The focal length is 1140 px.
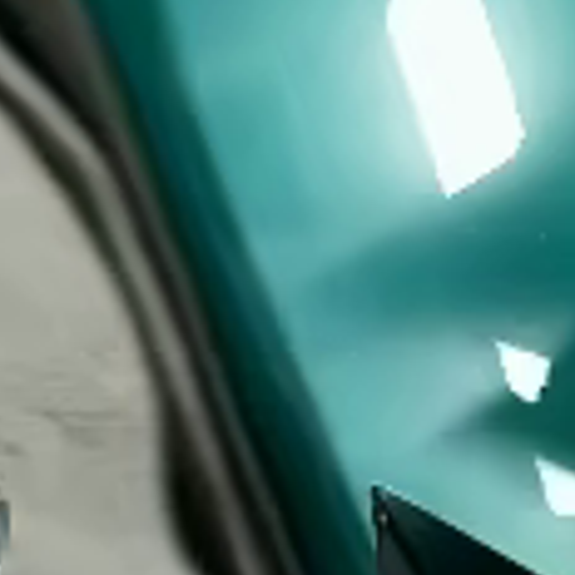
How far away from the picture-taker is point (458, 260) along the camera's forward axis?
175 millimetres

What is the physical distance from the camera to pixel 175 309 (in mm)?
198

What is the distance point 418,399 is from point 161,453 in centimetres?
5.3

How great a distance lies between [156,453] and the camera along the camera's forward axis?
21.4 cm

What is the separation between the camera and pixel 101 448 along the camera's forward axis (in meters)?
0.220

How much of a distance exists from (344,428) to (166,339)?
35 millimetres

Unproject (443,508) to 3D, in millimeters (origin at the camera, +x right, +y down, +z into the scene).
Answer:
(26, 37, 193)

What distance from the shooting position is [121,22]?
18.9 centimetres

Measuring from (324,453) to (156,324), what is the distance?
37 millimetres

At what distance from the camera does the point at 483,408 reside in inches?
7.19

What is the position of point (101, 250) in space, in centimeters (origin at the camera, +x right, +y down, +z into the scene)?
(-3.3, -0.7, 20.1)

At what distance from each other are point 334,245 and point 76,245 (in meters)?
0.049

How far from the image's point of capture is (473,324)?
17.8cm

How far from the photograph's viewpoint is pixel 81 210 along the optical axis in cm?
20.0

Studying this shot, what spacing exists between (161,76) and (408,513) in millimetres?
83

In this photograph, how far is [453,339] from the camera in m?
0.181

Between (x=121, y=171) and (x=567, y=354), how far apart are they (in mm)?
77

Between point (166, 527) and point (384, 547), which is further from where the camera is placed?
point (166, 527)

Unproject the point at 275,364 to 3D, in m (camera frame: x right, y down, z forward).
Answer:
(-0.002, 0.013, 0.199)
